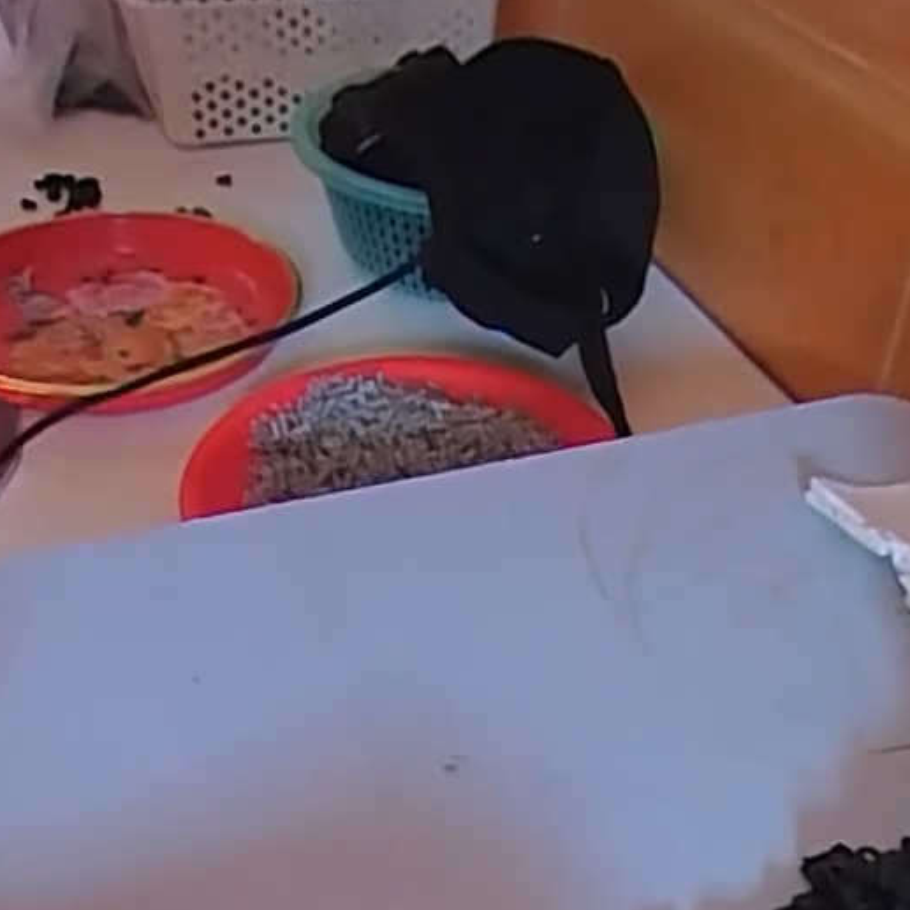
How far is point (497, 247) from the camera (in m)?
0.669
